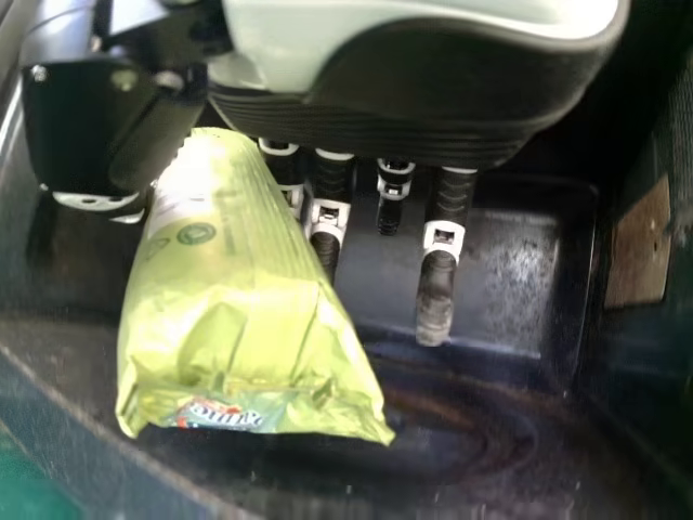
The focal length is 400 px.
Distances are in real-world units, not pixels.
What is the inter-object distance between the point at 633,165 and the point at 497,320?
17.8 centimetres

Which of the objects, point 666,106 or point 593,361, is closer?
point 666,106

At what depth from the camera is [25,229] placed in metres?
0.17

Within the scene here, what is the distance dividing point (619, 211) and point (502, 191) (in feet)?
0.39

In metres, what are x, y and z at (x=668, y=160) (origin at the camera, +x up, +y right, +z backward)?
(0.041, 0.129, -0.148)

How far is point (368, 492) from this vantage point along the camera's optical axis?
0.10 meters

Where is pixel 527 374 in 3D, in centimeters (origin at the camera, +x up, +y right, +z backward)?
(-10.0, 12.5, -31.1)

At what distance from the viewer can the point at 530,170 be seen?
0.32 meters

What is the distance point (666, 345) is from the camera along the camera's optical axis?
0.13 m

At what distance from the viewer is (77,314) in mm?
209

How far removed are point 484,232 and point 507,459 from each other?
233mm

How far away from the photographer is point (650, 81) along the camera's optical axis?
154mm

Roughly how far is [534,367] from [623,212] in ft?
0.50

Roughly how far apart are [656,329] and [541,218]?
201mm

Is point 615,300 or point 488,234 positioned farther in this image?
point 488,234

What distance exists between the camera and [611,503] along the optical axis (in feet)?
0.32

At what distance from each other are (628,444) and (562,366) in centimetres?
16.4

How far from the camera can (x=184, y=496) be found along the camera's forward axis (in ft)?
0.27

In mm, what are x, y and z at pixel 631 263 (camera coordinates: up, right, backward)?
(-6, 138, -192)

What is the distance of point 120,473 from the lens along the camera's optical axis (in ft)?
0.29

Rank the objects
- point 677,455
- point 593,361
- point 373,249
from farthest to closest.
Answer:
point 373,249, point 593,361, point 677,455

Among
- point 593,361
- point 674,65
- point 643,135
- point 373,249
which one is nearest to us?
point 674,65

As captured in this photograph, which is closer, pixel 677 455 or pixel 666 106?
pixel 677 455
